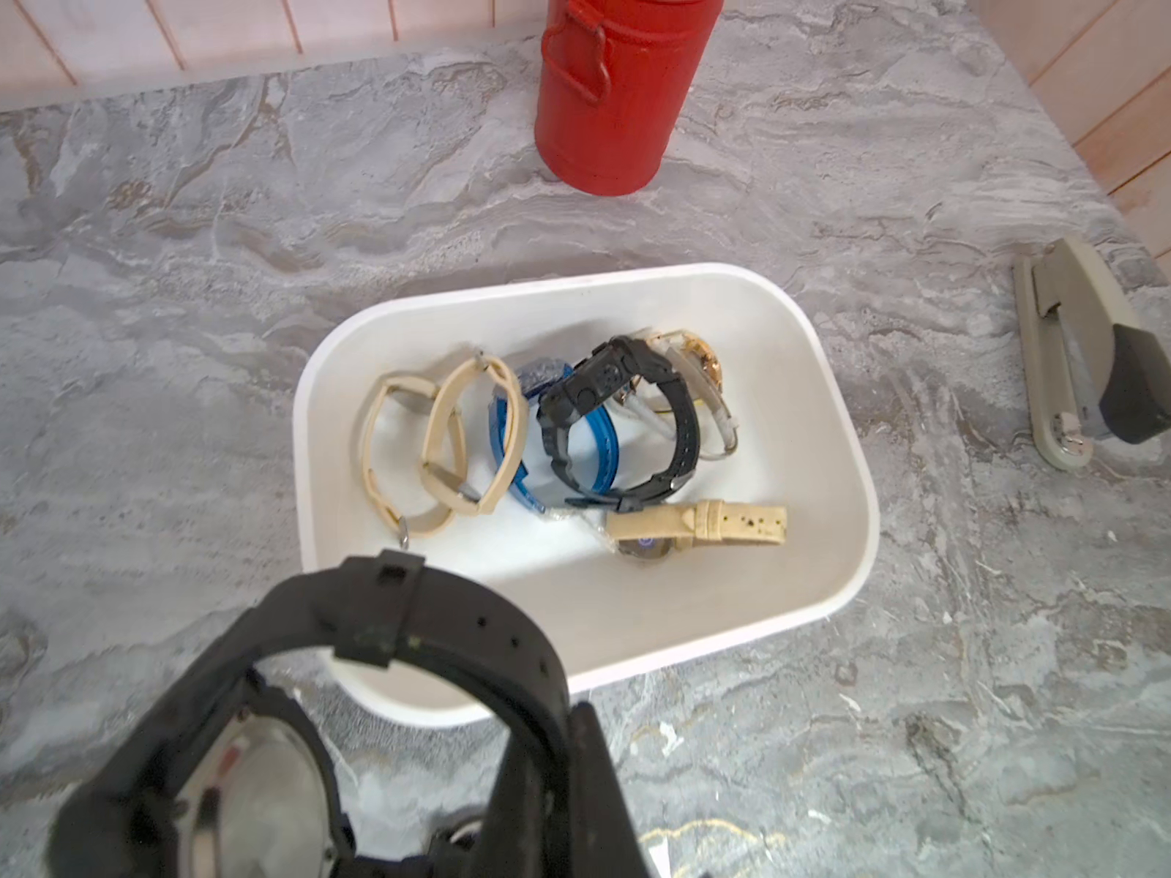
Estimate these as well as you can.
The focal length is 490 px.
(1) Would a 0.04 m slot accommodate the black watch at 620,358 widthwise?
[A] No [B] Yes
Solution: A
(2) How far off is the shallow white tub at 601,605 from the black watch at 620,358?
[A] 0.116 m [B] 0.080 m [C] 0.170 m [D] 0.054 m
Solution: A
